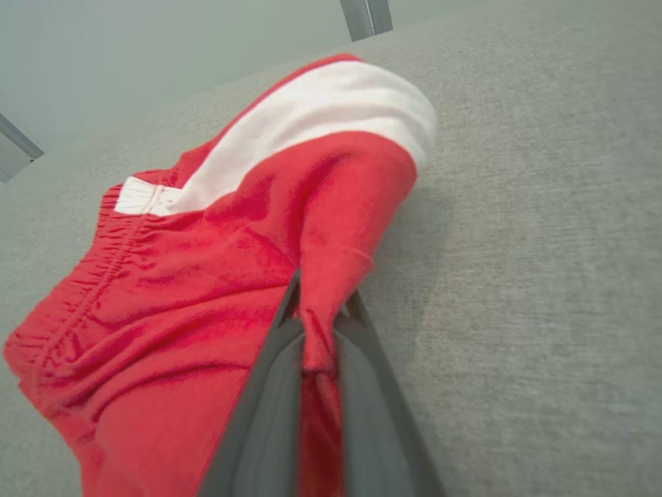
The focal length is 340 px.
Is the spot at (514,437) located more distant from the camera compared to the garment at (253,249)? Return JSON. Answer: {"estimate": false}
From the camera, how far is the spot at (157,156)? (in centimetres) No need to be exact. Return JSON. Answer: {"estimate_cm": 28}
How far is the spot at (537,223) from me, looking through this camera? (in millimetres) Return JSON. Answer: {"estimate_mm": 128}
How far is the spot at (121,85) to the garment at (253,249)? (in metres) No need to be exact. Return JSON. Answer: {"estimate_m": 0.77}
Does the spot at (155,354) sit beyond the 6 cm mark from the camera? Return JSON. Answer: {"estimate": true}
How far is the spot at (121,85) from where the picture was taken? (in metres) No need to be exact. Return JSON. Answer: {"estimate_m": 0.69}
